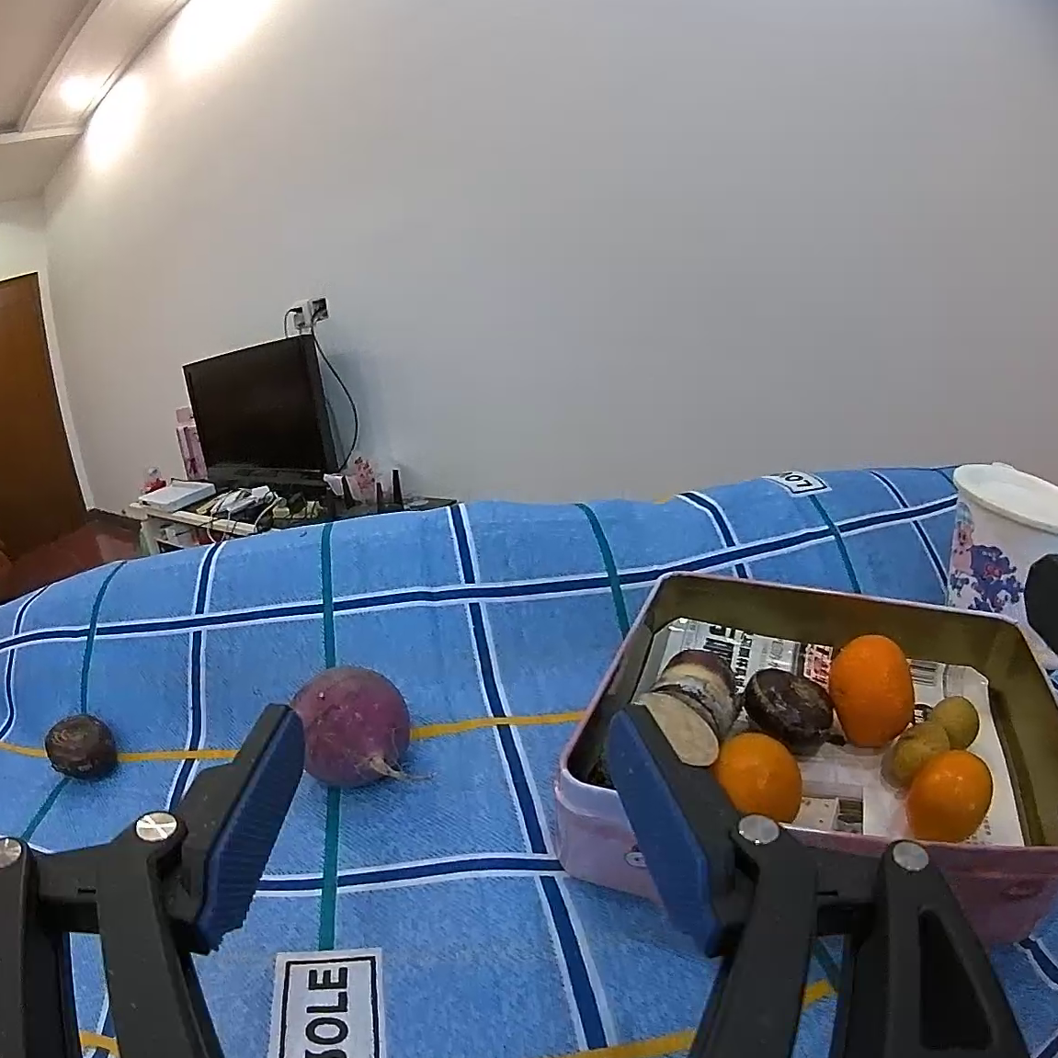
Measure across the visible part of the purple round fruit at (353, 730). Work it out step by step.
Real span ≈ 4.9 cm
Edges: (343, 666), (363, 784)
Span in the image = √((363 - 343)² + (784 - 666)²) = 120 px
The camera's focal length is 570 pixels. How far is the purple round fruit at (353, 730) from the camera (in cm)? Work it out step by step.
Depth = focal length · real span / span in the image = 570 · 4.9 / 120 = 23.3 cm
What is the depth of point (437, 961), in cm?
14.5
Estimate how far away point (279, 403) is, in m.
1.74
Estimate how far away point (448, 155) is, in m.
1.21
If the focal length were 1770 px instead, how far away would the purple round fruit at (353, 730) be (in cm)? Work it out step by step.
Depth = focal length · real span / span in the image = 1770 · 4.9 / 120 = 72.3 cm
